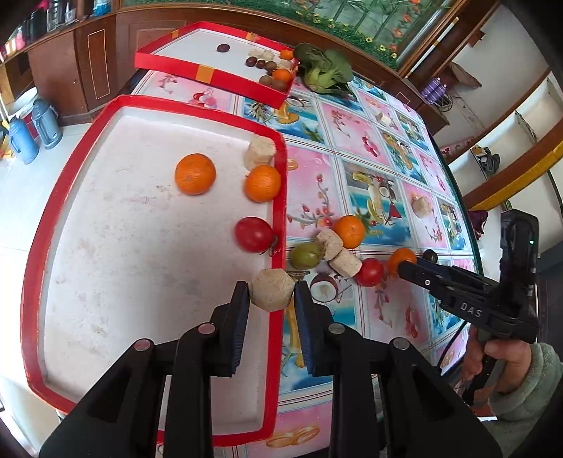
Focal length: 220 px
Q1. Depth of the spot at pixel 216,158 from the viewer? I need it in millimeters.
A1. approx. 214mm

Q2. The spot at pixel 193,307 is how far from the camera? I need it in millimeters.
A2. approx. 155mm

Q3. Which is nearer in depth, the spot at pixel 305,93 or the spot at pixel 92,236?
A3. the spot at pixel 92,236

Q4. How far from the camera would you say the spot at pixel 125,179 is? I need it in millimeters.
A4. approx. 166mm

Q5. Checking: how far is the spot at pixel 326,309 from my camera right now? I need it in millimeters.
A5. approx. 94mm

Q6. What's the depth of the spot at pixel 313,48 in this frame? I need it in millimeters.
A6. approx. 287mm

Q7. distance the spot at pixel 216,158 and the spot at pixel 305,93
I need it in millimeters.
A7. approx. 259mm

